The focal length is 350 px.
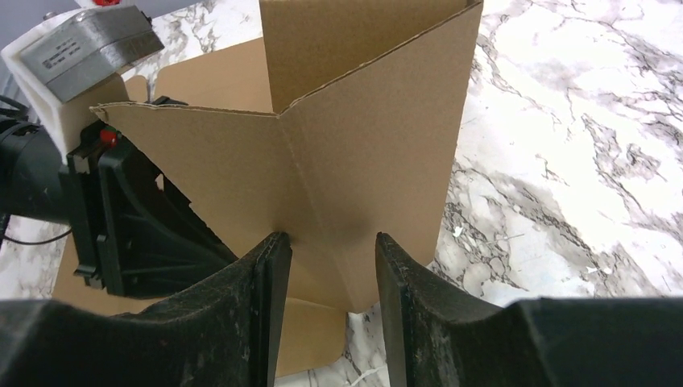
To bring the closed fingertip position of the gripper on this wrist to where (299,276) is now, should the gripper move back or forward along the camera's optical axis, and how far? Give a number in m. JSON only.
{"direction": "forward", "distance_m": 0.035}

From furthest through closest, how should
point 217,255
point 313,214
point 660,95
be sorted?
point 660,95
point 217,255
point 313,214

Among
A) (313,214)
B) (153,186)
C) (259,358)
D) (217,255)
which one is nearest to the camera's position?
(259,358)

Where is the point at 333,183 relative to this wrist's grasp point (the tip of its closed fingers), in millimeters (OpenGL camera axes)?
(2, 23, 25)

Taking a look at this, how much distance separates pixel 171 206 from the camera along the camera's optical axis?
0.642 ft

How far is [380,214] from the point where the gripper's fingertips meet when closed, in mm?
26

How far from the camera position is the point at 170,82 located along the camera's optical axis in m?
0.41

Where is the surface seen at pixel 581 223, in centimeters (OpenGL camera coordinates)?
(16.6, -2.0, -24.2)

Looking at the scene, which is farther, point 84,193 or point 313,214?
point 84,193

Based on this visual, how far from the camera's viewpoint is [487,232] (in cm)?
25.1

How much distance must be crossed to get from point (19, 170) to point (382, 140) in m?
0.20

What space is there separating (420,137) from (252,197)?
2.79 inches

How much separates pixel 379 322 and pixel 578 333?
0.21 m

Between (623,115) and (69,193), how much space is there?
1.263 feet

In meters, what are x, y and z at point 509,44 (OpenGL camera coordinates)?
(0.165, 0.150, -0.345)

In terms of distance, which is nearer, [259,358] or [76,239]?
[259,358]

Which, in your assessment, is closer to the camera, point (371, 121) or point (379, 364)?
point (371, 121)

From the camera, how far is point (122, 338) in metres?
0.04

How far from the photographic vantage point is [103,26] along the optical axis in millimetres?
143

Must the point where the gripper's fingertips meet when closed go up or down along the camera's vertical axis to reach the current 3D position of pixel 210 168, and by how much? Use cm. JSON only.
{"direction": "up", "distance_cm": 2.8}

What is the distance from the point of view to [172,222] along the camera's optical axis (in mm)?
192

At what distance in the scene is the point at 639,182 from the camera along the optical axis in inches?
9.81

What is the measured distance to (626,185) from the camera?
250mm

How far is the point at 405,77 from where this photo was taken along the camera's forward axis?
11.4cm

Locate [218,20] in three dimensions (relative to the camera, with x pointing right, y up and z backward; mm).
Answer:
(-169, 236, -469)

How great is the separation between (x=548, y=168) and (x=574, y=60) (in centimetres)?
12.9

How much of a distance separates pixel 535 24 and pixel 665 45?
110mm
